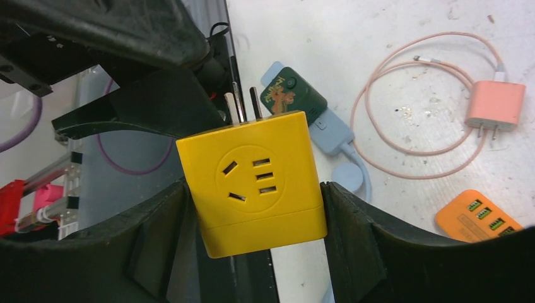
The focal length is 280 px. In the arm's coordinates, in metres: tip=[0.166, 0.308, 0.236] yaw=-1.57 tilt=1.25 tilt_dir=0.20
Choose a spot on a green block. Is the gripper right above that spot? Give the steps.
Green block: pixel (293, 95)
Going straight down, the gripper lands at: (259, 184)
Gap right in the image ~ -0.039 m, after correcting for the viewing angle (in raw pixels, the point is right of the landing spot)
Gap up in the image ~ 0.137 m
Image right, in the arm's axes = (cos(yaw), sin(yaw)) = (cos(-1.57), sin(-1.57)) = (0.001, -1.000)
Image up, in the arm's axes = (-sin(yaw), cos(yaw)) = (1.000, 0.001)
Move = gap right * image right + gap up * image up = -0.039 * (0.001, -1.000) + 0.137 * (1.000, 0.001) = (0.137, 0.039) m
Goal = tip + move = (0.166, 0.308) + (0.137, 0.039) = (0.303, 0.347) m
Distance to move = sqrt(0.137**2 + 0.039**2) = 0.142 m
Lined up (within 0.02 m)? 0.142 >= 0.02, so no
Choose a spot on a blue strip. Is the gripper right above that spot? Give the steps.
Blue strip: pixel (331, 136)
Going straight down, the gripper lands at: (259, 184)
Gap right in the image ~ -0.015 m, after correcting for the viewing angle (in raw pixels, the point is right of the landing spot)
Gap up in the image ~ 0.099 m
Image right, in the arm's axes = (cos(yaw), sin(yaw)) = (cos(-1.57), sin(-1.57)) = (0.001, -1.000)
Image up, in the arm's axes = (-sin(yaw), cos(yaw)) = (1.000, 0.001)
Move = gap right * image right + gap up * image up = -0.015 * (0.001, -1.000) + 0.099 * (1.000, 0.001) = (0.099, 0.015) m
Goal = tip + move = (0.166, 0.308) + (0.099, 0.015) = (0.265, 0.323) m
Distance to move = sqrt(0.099**2 + 0.015**2) = 0.100 m
Lined up (within 0.02 m)? 0.100 >= 0.02, so no
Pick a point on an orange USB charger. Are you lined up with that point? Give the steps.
Orange USB charger: pixel (479, 218)
Going straight down, the gripper lands at: (259, 184)
Gap right in the image ~ 0.119 m
Gap up in the image ~ -0.009 m
Image right, in the arm's axes = (cos(yaw), sin(yaw)) = (cos(-1.57), sin(-1.57)) = (0.001, -1.000)
Image up, in the arm's axes = (-sin(yaw), cos(yaw)) = (1.000, 0.001)
Move = gap right * image right + gap up * image up = 0.119 * (0.001, -1.000) + (-0.009) * (1.000, 0.001) = (-0.009, -0.119) m
Goal = tip + move = (0.166, 0.308) + (-0.009, -0.119) = (0.157, 0.189) m
Distance to move = sqrt((-0.009)**2 + (-0.119)**2) = 0.119 m
Lined up (within 0.02 m)? 0.119 >= 0.02, so no
